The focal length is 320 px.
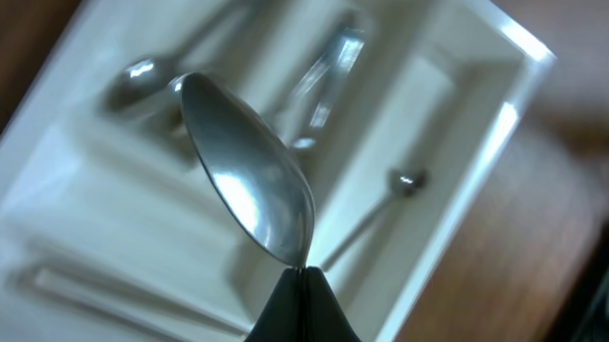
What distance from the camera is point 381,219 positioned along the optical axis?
314 mm

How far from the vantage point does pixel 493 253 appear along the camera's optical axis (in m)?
0.349

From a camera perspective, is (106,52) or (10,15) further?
(10,15)

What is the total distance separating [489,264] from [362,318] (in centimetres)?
16.0

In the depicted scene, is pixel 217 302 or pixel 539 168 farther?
pixel 539 168

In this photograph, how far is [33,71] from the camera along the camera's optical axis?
0.252 meters

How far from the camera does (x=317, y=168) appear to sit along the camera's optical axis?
298 millimetres

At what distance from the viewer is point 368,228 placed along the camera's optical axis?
31.3 cm

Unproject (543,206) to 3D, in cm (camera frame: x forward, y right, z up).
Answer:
(35.8, 26.8, -4.0)

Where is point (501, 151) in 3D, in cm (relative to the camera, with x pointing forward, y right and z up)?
(34.2, 21.0, 2.1)

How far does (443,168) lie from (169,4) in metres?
0.278

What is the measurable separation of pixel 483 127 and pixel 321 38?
16.4 centimetres

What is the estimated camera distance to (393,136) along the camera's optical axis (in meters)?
0.311

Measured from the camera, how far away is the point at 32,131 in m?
0.216

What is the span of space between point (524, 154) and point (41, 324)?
0.476 meters

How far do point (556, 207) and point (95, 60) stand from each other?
46.8 cm

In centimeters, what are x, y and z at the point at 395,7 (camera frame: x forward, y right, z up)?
(30.4, 8.7, 15.6)

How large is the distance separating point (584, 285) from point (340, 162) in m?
0.335

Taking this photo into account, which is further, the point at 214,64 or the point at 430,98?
the point at 430,98

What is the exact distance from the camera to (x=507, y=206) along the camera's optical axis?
34.9cm

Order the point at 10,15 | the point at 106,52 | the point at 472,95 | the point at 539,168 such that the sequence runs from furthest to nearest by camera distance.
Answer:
1. the point at 539,168
2. the point at 472,95
3. the point at 10,15
4. the point at 106,52

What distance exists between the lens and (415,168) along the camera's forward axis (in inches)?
12.43

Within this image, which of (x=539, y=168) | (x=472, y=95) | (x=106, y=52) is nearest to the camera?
(x=106, y=52)
